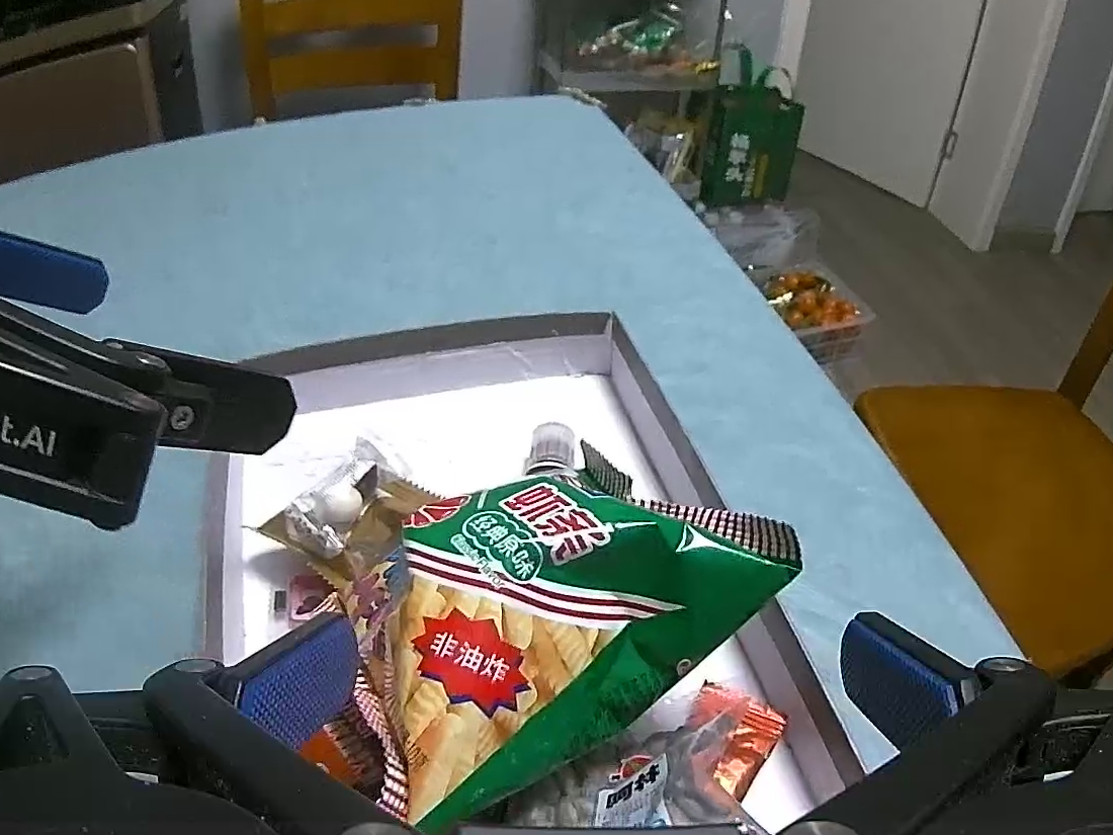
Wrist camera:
1. Find the true width of the green snack bag near <554, 605>. Report lengths in centimeters. Just the number.
7.3
2. Depth reading at the green snack bag near <554, 605> (centimeters)? Just the number.
18.4
